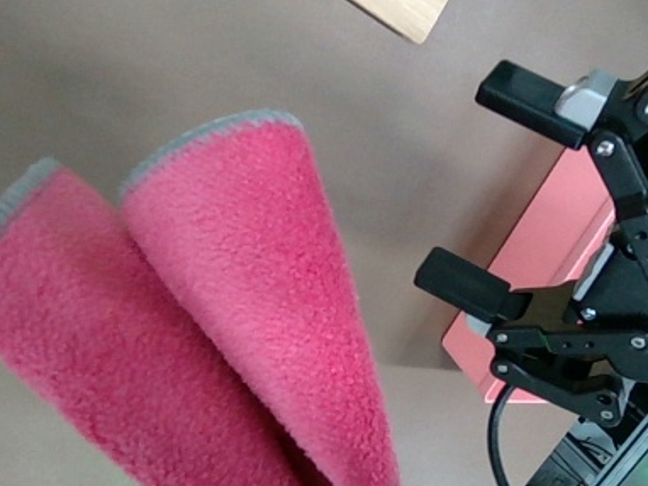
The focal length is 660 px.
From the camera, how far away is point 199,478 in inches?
6.11

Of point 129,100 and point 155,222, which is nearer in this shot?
point 155,222

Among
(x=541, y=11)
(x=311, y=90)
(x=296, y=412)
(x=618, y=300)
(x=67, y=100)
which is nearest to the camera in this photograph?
(x=296, y=412)

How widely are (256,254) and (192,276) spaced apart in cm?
1.5

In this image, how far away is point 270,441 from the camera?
0.534ft

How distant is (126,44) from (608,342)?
355 mm

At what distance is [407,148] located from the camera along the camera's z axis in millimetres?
635

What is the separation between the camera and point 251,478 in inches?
6.17

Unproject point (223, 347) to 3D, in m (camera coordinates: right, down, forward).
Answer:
(-0.023, 0.025, 0.157)

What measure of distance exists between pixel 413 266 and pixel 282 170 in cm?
58.9

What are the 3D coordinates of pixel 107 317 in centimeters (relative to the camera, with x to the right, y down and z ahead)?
(-4.9, 1.7, 15.8)

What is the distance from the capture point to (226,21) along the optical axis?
18.94 inches

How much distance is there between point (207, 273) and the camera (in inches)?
6.02

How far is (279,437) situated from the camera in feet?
0.539

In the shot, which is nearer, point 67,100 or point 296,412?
point 296,412

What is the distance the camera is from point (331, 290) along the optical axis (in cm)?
15.7

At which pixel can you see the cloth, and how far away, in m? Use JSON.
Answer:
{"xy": [190, 332], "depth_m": 0.164}

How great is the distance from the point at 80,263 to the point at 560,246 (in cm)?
69.1
